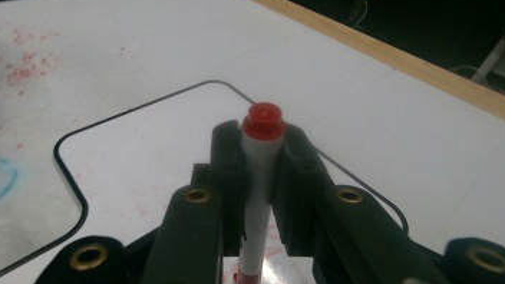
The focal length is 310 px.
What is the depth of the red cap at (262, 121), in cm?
8.7
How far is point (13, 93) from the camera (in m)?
0.267
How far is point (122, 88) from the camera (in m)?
0.285
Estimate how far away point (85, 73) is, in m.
0.297
